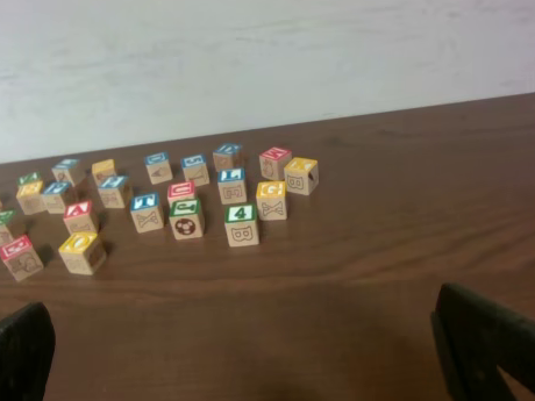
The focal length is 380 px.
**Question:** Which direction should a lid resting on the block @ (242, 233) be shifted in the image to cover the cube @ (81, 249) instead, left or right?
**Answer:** left

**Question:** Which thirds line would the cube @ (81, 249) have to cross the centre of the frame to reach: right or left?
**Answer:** right

